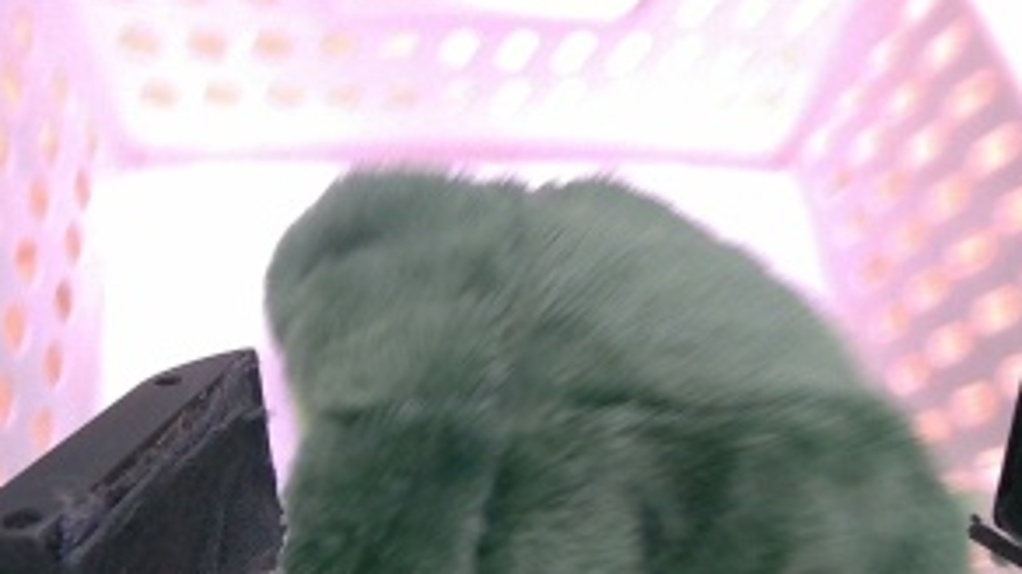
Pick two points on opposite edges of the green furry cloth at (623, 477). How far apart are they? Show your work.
Physical size ≈ 10.9 cm
Opposite edges: (292, 477), (939, 477)
Size in the image = 939 - 292 = 647 px
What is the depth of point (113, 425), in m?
0.071
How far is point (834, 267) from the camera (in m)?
0.216
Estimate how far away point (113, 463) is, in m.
0.065
